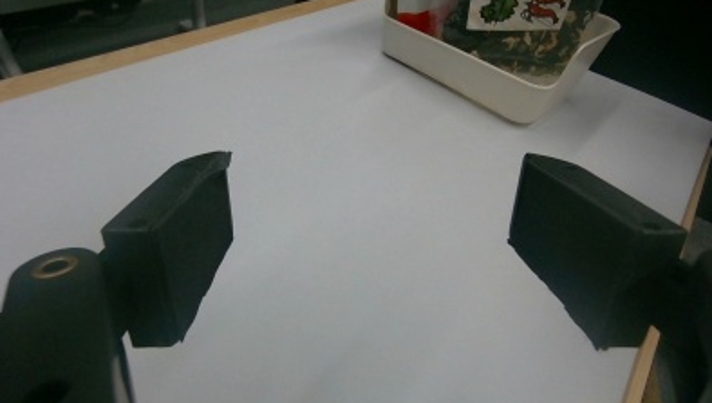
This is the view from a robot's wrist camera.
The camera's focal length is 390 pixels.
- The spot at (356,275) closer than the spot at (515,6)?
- Yes
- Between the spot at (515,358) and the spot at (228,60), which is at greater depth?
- I'd go with the spot at (228,60).
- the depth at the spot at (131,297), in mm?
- The spot at (131,297) sits about 72 mm away.
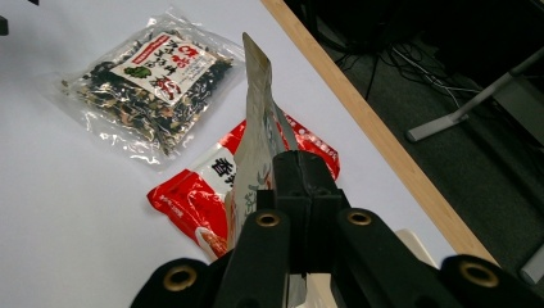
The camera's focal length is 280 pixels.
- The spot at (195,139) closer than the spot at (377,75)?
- Yes
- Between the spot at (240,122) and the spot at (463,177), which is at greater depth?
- I'd go with the spot at (463,177).
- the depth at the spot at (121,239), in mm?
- The spot at (121,239) sits about 305 mm away.
